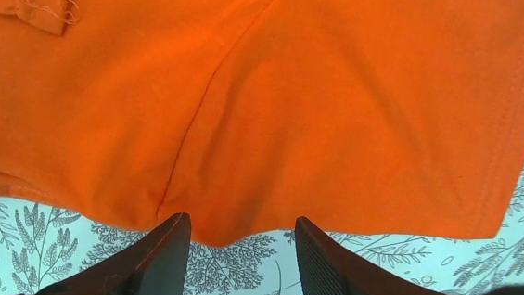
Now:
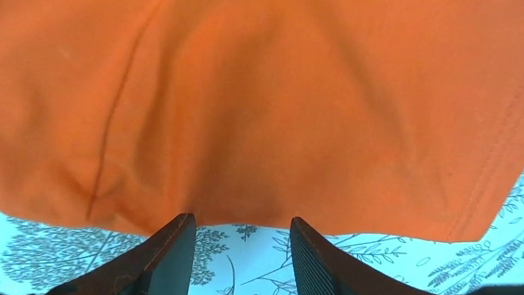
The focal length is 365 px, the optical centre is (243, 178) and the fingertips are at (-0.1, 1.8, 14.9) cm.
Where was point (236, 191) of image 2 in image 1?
[281, 199]
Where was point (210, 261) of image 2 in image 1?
[260, 264]
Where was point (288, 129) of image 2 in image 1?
[324, 145]
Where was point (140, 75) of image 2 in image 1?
[210, 105]
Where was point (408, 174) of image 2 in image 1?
[425, 179]
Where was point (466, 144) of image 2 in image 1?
[470, 150]
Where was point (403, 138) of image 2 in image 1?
[418, 148]
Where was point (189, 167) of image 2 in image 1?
[243, 177]
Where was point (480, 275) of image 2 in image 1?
[500, 274]
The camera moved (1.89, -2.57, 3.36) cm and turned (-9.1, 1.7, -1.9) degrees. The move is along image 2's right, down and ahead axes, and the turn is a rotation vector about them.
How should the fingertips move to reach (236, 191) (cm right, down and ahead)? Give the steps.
Same point in image 1: (281, 199)
Lens distortion: small
Corrected for the turn = (281, 199) rotated by (9.1, -1.7, 1.9) degrees = (270, 142)
Disparity in y = 142 - 191 = -49 px
Pixels from centre = 142 - 178 = -36 px
Depth = (focal length * move down - pixels from centre * move ahead) / disparity = (365 * (-2.57) - (-36) * 3.36) / (-49) = (-938.05 - (-120.96)) / (-49) = -817.09 / (-49) = 16.7 cm
Right of the camera = (x - centre x) * depth / focal length = (236 - 243) * 16.7 / 365 = -0.3 cm
Down from the camera = (y - centre y) * depth / focal length = (191 - 178) * 16.7 / 365 = 0.6 cm
From the fingertips = (right, down, depth) - fingertips = (-0.3, 0.6, 16.7) - (-0.1, 1.8, 14.9) = (-0.2, -1.2, 1.8) cm
Between the fingers? no
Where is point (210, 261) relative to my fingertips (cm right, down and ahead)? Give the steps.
Same point in image 1: (260, 264)
Lens distortion: small
Corrected for the turn = (260, 264) rotated by (9.1, -1.7, 1.9) degrees = (247, 205)
Disparity in y = 205 - 261 = -56 px
Pixels from centre = 205 - 178 = 27 px
Depth = (focal length * move down - pixels from centre * move ahead) / disparity = (365 * (-2.57) - 27 * 3.36) / (-56) = (-938.05 - 90.72) / (-56) = -1028.77 / (-56) = 18.4 cm
Right of the camera = (x - centre x) * depth / focal length = (210 - 243) * 18.4 / 365 = -1.7 cm
Down from the camera = (y - centre y) * depth / focal length = (261 - 178) * 18.4 / 365 = 4.2 cm
From the fingertips = (right, down, depth) - fingertips = (-1.7, 4.2, 18.4) - (-0.1, 1.8, 14.9) = (-1.6, 2.4, 3.5) cm
Between the fingers? no
